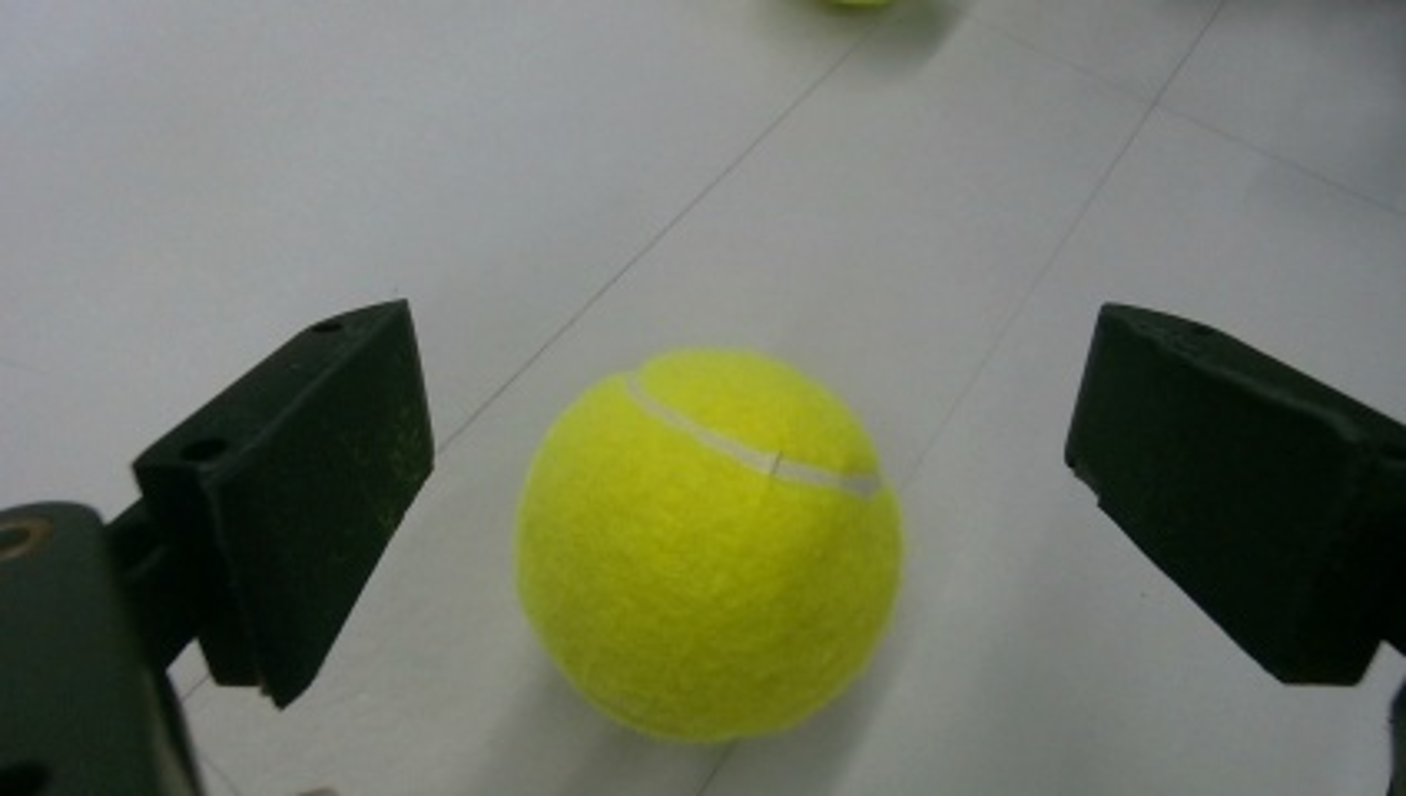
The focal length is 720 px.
The breadth of the tennis ball near (711, 545) is about 0.061 m.
The depth of the tennis ball near (711, 545) is 0.098 m.
